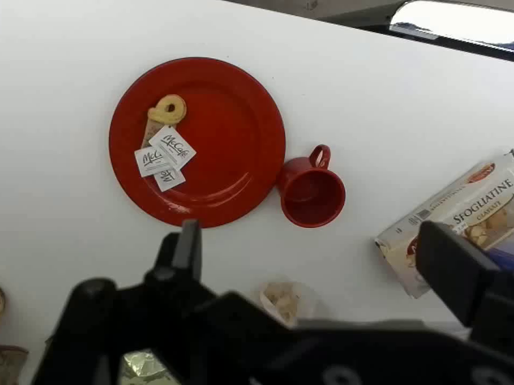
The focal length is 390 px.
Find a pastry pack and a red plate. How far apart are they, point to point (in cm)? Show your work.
Pastry pack: at (474, 214), depth ~ 57.8 cm
Red plate: at (227, 134), depth ~ 59.8 cm
Gap across the image ~ 38.3 cm
Depth gap = 59.8 - 57.8 = 2.0 cm
Distance = sqrt(gap across the image**2 + depth gap**2) = sqrt(38.3**2 + 2.0**2) = 38.4 cm
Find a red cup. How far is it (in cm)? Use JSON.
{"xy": [314, 198], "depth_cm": 63.2}
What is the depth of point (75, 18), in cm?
53.2
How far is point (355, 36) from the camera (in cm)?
56.3
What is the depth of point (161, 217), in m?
0.617
